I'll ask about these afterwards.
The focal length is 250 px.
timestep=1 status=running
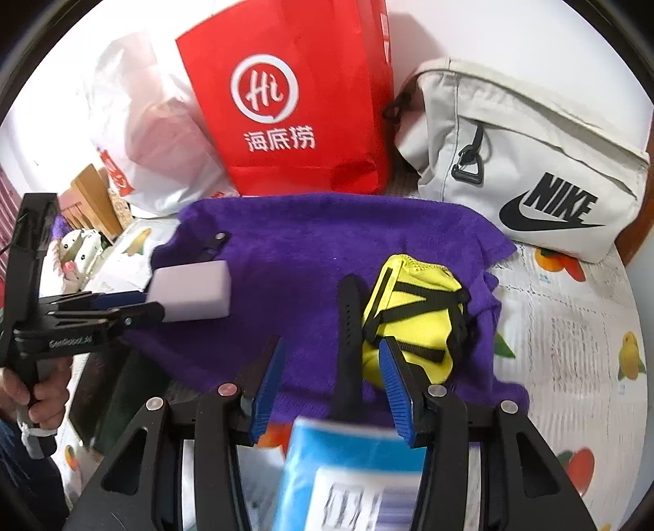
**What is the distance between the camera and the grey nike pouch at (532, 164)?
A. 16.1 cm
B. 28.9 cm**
A

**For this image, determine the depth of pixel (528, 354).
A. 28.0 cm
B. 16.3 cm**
B

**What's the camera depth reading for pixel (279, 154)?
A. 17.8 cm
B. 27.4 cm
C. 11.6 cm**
B

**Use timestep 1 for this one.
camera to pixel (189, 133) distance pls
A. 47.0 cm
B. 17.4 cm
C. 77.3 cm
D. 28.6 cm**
D

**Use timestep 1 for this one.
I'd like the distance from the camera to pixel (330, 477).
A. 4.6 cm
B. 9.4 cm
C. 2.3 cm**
B

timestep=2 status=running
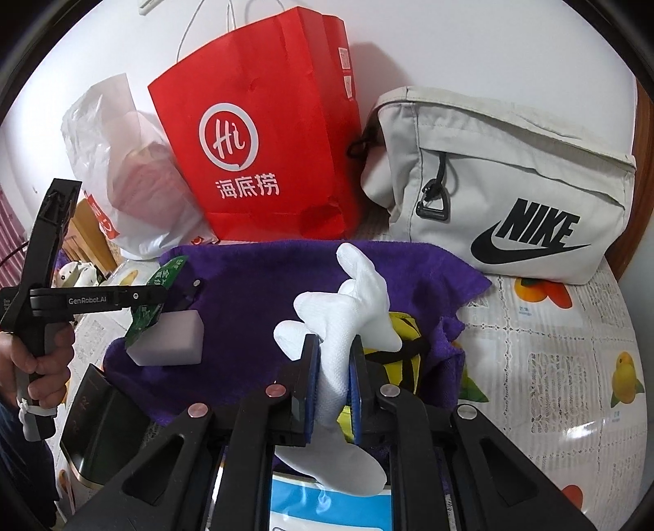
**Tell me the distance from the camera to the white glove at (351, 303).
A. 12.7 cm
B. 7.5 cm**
A

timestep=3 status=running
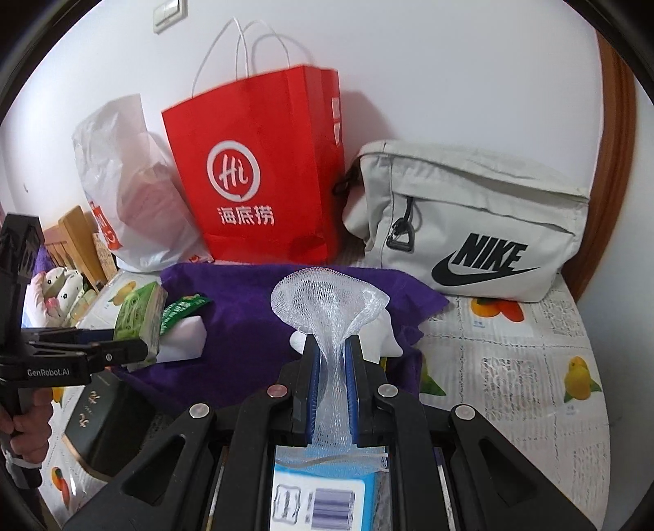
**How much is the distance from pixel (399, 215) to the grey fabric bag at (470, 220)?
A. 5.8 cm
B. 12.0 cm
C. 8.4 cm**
C

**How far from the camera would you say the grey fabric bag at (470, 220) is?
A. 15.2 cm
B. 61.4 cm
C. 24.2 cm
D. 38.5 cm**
C

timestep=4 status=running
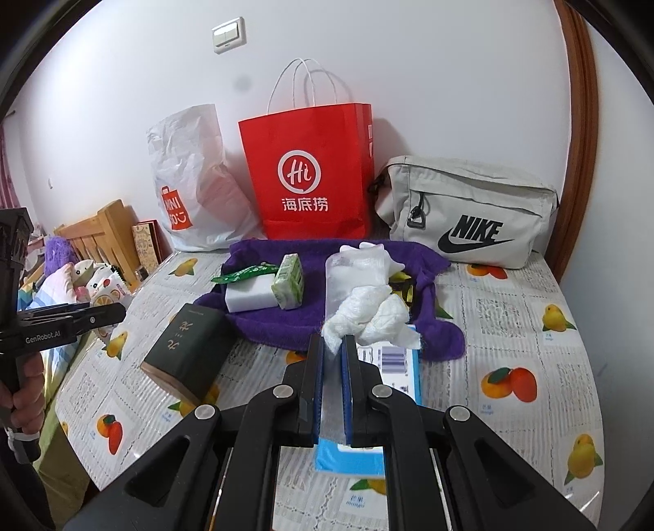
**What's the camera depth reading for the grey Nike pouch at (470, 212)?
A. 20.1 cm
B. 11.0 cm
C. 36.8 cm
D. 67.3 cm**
C

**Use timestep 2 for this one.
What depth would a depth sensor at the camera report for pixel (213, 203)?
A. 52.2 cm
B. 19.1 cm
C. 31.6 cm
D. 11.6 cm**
C

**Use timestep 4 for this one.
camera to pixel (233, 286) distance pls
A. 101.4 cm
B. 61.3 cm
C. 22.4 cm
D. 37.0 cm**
D

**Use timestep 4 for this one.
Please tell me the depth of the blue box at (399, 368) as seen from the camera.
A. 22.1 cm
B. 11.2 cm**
A

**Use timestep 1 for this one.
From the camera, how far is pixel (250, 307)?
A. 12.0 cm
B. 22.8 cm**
B

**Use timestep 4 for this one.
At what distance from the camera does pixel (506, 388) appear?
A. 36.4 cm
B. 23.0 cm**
B

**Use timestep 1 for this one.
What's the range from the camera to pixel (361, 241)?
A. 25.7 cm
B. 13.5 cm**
A

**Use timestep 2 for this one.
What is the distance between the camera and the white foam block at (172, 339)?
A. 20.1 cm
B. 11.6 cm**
A

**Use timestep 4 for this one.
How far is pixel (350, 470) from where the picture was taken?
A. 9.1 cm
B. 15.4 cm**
B

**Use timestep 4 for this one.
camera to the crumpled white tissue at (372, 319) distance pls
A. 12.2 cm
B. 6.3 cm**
A

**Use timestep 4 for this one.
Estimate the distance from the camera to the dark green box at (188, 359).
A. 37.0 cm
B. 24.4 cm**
B

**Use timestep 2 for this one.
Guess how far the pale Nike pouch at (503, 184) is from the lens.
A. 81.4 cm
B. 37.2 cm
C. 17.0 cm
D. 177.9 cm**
C

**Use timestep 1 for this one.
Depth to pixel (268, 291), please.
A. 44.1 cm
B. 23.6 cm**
B

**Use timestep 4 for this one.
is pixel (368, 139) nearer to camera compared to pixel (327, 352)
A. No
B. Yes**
A

